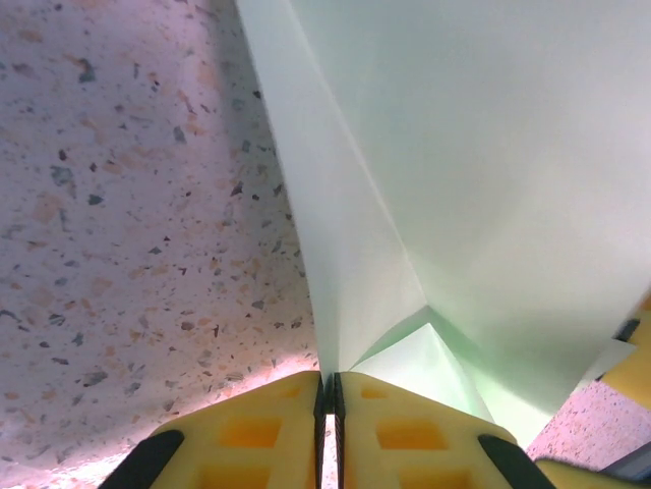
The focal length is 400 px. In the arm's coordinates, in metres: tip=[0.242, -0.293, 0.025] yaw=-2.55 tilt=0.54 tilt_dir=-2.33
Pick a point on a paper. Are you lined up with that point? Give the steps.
Paper: pixel (468, 153)
Where the gripper would land: (302, 355)
Error right in the picture ≈ 0.052 m
Error up in the picture ≈ 0.049 m
Picture right, in the arm's axes = (cos(yaw), sin(yaw)) = (cos(-2.55), sin(-2.55)) = (-0.830, -0.558)
Picture up, in the arm's axes = (-sin(yaw), cos(yaw)) = (0.558, -0.830)
Move = error right × picture right + error up × picture up = 0.052 × (-0.830, -0.558) + 0.049 × (0.558, -0.830) = (-0.016, -0.070) m
Target = tip + move = (0.242, -0.293) + (-0.016, -0.070) = (0.226, -0.363) m
Length of the move = √((-0.016)² + (-0.070)²) = 0.072 m
Lined up (within 0.02 m)? 0.072 ≥ 0.02, so no
